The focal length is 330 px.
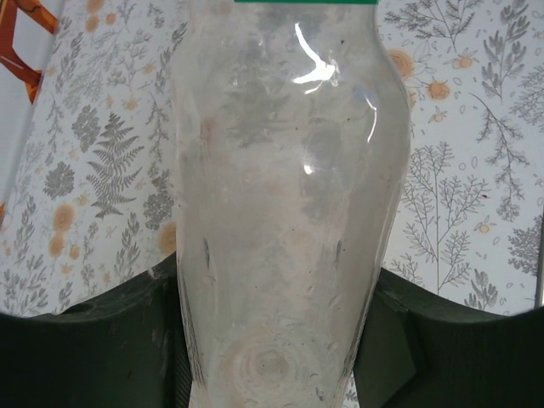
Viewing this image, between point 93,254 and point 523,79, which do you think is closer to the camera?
point 523,79

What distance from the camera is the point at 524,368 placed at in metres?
0.041

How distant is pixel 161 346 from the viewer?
0.304 ft

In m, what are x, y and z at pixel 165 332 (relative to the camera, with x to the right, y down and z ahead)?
(-0.030, 0.038, 0.098)

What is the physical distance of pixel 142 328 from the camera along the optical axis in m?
0.080

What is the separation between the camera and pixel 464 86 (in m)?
0.335

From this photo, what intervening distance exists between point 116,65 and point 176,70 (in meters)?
0.118

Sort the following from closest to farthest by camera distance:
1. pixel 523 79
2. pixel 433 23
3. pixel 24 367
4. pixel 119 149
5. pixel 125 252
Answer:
pixel 24 367 → pixel 523 79 → pixel 433 23 → pixel 125 252 → pixel 119 149

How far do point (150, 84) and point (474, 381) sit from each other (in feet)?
1.674

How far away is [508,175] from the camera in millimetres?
309

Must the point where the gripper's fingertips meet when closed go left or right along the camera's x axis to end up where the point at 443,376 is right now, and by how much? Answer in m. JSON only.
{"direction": "right", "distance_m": 0.030}

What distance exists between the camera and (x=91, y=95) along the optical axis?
1.676 ft

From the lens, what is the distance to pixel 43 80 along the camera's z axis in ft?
1.830

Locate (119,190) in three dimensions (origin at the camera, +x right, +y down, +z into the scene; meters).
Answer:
(-0.207, -0.019, 0.459)

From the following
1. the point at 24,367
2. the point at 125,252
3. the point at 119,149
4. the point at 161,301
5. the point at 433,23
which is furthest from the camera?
the point at 119,149

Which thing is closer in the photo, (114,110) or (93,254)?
(93,254)

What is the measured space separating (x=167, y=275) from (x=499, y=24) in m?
0.408

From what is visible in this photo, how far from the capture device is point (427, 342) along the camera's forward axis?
59mm

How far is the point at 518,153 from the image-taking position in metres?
0.310

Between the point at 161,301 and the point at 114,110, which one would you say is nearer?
the point at 161,301

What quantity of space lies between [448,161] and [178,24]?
15.95 inches

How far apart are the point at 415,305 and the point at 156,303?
0.065 metres

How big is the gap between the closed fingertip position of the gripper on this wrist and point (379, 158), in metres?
0.239

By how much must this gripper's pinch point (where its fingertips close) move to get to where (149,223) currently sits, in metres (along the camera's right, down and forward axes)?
(-0.157, 0.005, 0.284)

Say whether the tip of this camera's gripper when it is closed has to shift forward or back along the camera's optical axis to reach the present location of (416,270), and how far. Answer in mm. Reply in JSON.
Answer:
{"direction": "forward", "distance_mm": 172}

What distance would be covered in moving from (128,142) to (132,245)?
5.76 inches

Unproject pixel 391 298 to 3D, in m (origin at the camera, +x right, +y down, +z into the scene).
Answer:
(0.030, 0.023, 0.082)
